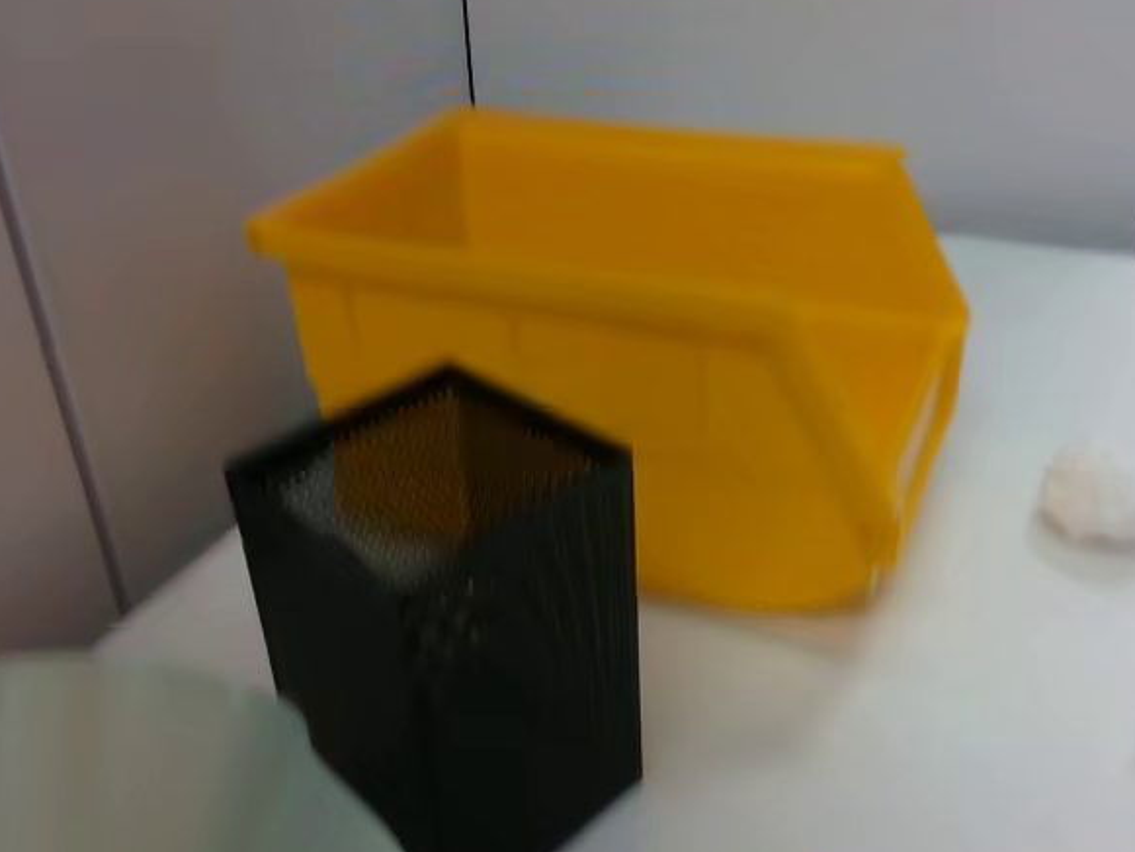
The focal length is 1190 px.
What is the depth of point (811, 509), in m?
0.359
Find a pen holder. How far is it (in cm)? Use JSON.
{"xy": [458, 636], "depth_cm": 26.0}
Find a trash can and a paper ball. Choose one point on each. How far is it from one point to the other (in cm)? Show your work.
Trash can: pixel (624, 360), depth ≈ 36.0 cm
Paper ball: pixel (1110, 493), depth ≈ 41.8 cm
Difference in the image plane ≈ 17.7 cm
Depth difference = 41.8 - 36.0 = 5.8 cm
Total distance = √(difference in the image plane² + depth difference²) = √(17.7² + 5.8²) = 18.6 cm
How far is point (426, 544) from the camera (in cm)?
34.1
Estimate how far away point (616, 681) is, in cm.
31.1
